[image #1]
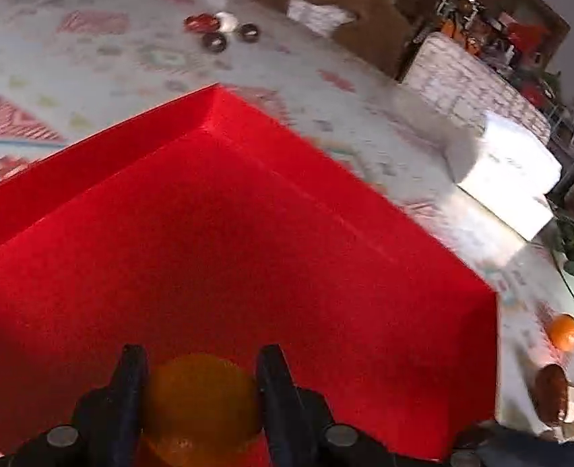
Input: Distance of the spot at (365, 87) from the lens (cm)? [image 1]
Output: Approximately 54.9cm
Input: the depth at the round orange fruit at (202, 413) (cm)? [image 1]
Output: Approximately 9.3cm
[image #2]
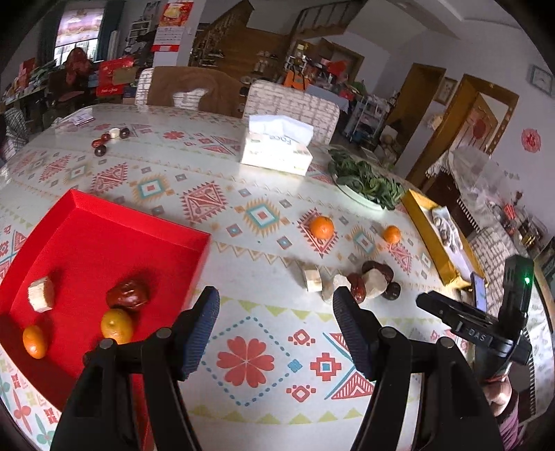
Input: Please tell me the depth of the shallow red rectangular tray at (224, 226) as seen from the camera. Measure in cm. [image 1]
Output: Approximately 21.5cm
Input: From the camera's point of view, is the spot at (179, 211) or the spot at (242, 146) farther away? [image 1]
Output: The spot at (242, 146)
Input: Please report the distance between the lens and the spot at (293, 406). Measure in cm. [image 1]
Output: Approximately 8.9cm
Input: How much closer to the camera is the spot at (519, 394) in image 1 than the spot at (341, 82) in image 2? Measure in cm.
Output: 196.6cm
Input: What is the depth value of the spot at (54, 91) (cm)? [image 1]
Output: Approximately 23.3cm
